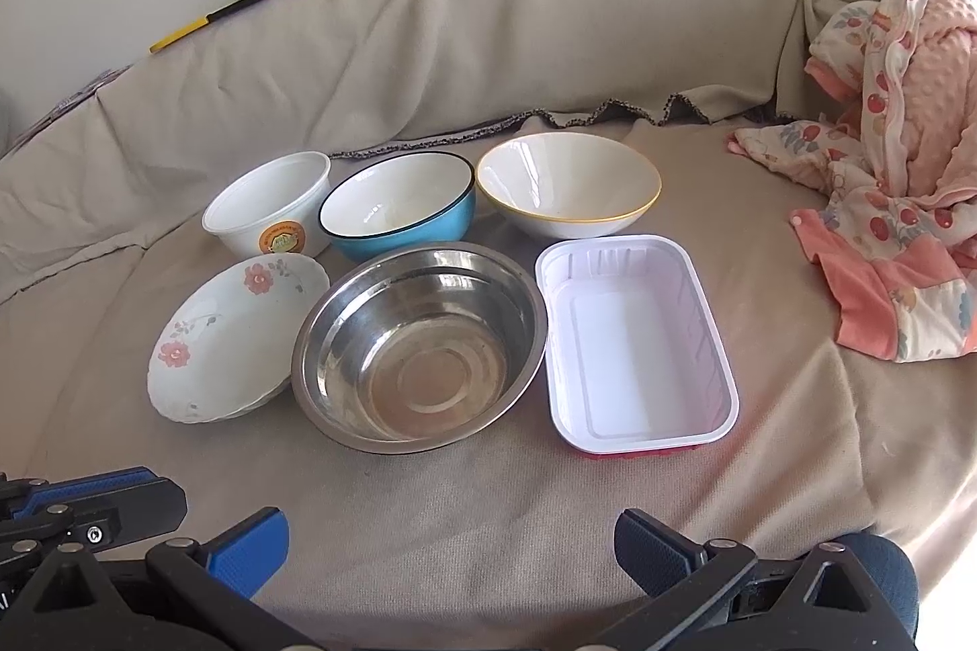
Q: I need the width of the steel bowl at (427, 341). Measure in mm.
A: 169 millimeters
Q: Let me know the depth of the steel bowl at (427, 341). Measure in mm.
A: 382 millimeters
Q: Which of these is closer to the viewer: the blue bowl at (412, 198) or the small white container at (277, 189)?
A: the blue bowl
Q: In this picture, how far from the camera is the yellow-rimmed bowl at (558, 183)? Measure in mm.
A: 420 millimeters
